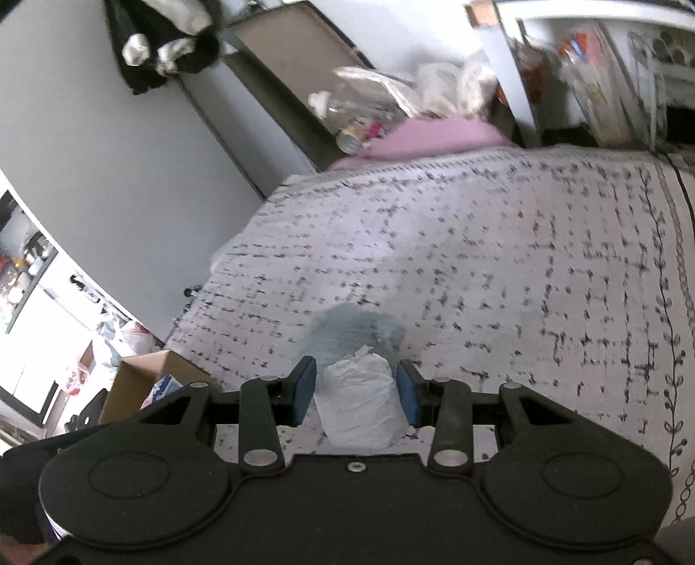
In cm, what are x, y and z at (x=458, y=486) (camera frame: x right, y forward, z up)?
(1.8, 4.8, -3.6)

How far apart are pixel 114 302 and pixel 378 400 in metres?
1.509

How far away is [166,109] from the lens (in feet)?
3.781

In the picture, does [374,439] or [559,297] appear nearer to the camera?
[374,439]

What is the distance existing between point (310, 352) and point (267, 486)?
7.89 inches

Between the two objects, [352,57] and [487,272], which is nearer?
[487,272]

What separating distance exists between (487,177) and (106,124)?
57.16 inches

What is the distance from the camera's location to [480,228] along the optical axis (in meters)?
0.336

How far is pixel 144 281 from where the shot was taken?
121.8 cm

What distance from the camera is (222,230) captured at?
151.7cm

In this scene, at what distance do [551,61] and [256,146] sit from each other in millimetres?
1259

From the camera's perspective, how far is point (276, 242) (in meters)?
0.527

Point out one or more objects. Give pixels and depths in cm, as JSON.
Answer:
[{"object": "plush", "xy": [352, 330], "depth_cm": 25.1}, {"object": "box", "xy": [143, 378], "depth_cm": 40.0}]

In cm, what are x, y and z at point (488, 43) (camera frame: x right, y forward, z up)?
(18.4, 33.1, 34.0)

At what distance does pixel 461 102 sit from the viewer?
0.546 m

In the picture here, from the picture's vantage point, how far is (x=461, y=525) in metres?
0.039

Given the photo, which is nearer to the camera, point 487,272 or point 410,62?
point 487,272

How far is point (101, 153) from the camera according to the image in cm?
95.5
